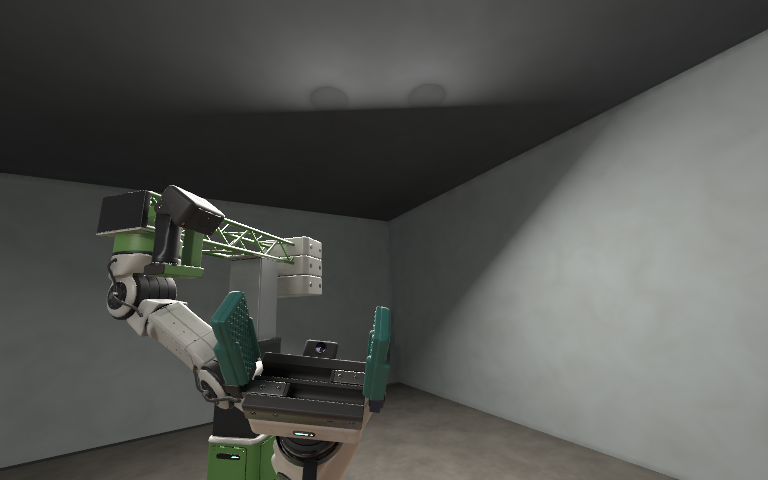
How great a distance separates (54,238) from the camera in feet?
10.818

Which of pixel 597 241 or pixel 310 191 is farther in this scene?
pixel 310 191

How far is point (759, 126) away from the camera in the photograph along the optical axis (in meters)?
1.897

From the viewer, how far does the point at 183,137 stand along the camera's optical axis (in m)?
2.730

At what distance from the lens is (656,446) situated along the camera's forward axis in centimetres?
220.6

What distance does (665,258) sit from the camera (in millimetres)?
2241

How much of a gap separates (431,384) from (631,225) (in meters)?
3.342

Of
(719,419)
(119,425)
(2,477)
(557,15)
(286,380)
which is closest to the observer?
(286,380)

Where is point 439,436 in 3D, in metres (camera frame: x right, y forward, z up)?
(0.573, 2.956, -2.027)

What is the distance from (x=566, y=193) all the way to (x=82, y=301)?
5.475m

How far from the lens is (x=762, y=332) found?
71.93 inches

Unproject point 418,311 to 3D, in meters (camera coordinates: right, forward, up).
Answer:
(0.576, 4.785, -1.194)

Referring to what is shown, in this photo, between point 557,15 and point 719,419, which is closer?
point 557,15

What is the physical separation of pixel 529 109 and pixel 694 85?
1.122 m

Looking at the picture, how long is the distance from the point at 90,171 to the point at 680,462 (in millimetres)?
6126

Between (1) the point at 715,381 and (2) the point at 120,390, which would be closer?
(1) the point at 715,381

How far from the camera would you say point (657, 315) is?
2256 millimetres

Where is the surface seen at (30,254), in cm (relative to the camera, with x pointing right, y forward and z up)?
(-391.6, 317.4, -16.1)

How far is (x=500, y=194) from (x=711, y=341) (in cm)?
219.4

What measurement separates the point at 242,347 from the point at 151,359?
14.768ft

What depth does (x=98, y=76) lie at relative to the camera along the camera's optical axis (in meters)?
1.997

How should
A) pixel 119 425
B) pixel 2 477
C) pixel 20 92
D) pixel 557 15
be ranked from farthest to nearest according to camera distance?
pixel 119 425 → pixel 2 477 → pixel 20 92 → pixel 557 15

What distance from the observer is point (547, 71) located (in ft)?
7.079
